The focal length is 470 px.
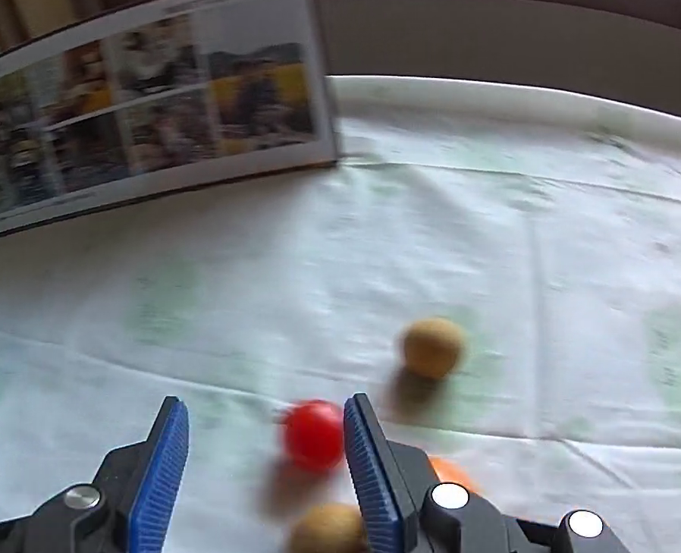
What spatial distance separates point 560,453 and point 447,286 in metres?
0.10

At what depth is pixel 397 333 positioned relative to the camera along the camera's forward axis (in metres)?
0.21

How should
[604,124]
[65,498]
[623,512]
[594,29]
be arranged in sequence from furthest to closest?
[594,29], [604,124], [623,512], [65,498]

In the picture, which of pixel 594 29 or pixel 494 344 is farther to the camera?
pixel 594 29

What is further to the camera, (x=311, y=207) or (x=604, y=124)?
(x=604, y=124)

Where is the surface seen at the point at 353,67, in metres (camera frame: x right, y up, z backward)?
(0.026, 0.302, -0.629)

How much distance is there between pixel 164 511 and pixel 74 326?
0.19 metres

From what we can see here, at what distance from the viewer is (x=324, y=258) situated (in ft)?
0.83

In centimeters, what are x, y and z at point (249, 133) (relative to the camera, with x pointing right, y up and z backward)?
(-6.1, 10.0, -31.0)

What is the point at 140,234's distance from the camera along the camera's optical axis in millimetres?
287

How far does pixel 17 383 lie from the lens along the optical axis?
20.2cm

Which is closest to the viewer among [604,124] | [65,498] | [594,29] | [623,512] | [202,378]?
[65,498]

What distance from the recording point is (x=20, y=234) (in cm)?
31.1

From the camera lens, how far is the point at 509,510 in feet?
0.49

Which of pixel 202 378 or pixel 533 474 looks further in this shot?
pixel 202 378

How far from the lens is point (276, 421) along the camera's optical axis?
7.25 inches

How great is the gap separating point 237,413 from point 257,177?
18.7cm

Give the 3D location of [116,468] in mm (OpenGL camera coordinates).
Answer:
(-45, -40, -82)

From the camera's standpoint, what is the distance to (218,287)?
244mm

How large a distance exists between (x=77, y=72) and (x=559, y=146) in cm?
35.9

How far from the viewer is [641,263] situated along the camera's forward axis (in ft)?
0.76

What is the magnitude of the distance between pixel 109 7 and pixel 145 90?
55.7cm

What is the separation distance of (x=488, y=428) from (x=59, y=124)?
1.101 feet
